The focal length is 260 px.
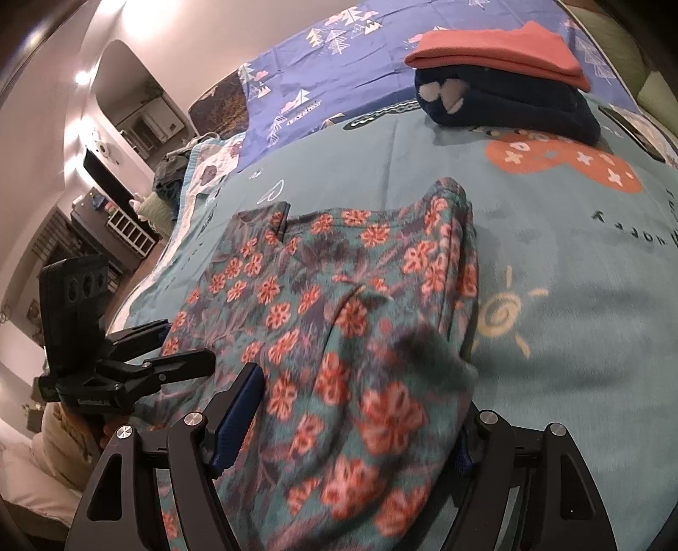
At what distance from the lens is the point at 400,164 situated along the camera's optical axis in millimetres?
217

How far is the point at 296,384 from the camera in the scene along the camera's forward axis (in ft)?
0.316

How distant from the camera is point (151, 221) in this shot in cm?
101.8

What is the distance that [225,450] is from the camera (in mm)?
67

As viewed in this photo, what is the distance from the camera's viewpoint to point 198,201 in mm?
917

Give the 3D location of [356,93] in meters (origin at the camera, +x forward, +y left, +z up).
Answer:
(0.578, -0.044, 0.585)

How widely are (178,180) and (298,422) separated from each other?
51.03 inches

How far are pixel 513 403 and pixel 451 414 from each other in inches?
1.52

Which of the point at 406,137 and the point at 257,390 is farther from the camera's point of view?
the point at 406,137

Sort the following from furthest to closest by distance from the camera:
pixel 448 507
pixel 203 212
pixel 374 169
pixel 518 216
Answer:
pixel 203 212, pixel 374 169, pixel 518 216, pixel 448 507

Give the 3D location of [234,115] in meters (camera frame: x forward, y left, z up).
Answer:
(1.016, 0.543, 0.937)

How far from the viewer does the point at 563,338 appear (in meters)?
0.082

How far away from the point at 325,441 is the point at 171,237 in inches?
49.59

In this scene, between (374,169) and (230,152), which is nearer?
(374,169)

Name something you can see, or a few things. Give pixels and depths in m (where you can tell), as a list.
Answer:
- dark blue garment (508, 106): 0.162 m
- pink garment (495, 51)

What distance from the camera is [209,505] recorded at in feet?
0.130

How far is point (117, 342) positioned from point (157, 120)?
419.4 centimetres

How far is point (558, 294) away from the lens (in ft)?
0.303
